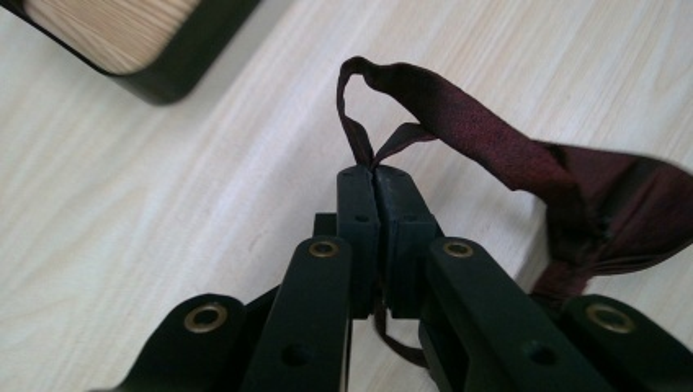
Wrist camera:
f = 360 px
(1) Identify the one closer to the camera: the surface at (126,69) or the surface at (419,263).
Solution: The surface at (419,263) is closer to the camera.
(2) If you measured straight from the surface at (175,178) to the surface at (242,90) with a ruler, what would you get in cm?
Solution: Roughly 5 cm.
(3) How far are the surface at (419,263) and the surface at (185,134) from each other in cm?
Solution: Looks like 13 cm.
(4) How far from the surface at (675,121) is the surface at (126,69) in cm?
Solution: They're about 25 cm apart.
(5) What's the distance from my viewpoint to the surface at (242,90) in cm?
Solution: Looks like 17 cm.
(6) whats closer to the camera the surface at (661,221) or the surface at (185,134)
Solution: The nearer one is the surface at (661,221).
